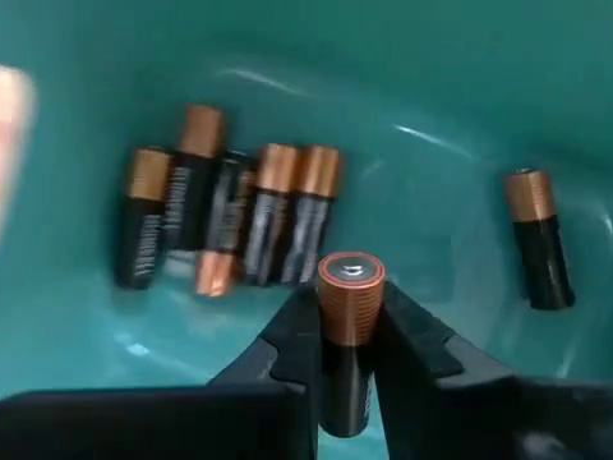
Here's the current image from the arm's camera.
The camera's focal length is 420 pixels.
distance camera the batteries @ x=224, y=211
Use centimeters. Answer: 14.1
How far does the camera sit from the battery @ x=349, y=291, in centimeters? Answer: 8.3
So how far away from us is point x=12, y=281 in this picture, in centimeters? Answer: 11.3
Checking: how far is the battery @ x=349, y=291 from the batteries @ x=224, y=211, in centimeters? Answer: 7.2
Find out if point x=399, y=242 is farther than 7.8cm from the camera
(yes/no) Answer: Yes.
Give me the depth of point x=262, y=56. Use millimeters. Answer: 141
